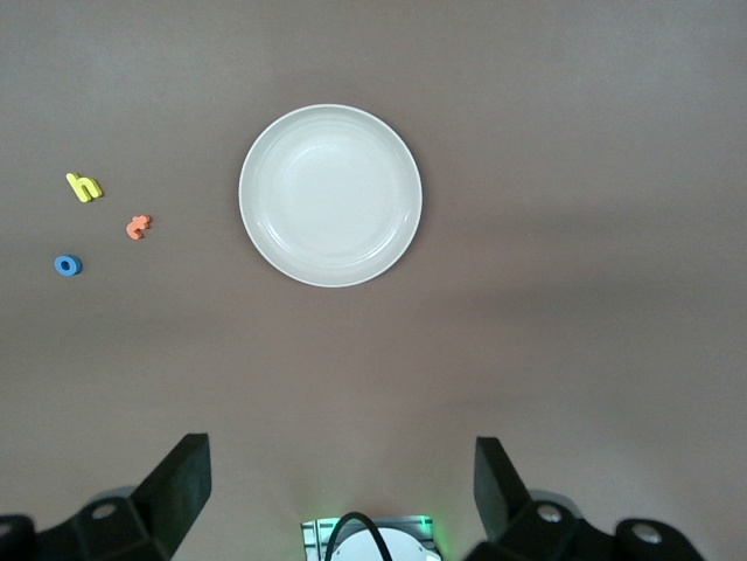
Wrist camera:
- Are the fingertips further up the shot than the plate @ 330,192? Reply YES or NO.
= NO.
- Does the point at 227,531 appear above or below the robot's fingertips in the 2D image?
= Below.
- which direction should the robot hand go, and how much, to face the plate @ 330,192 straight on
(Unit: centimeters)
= 3.7 left, 12.0 up
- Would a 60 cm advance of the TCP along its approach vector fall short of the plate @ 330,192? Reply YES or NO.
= NO.
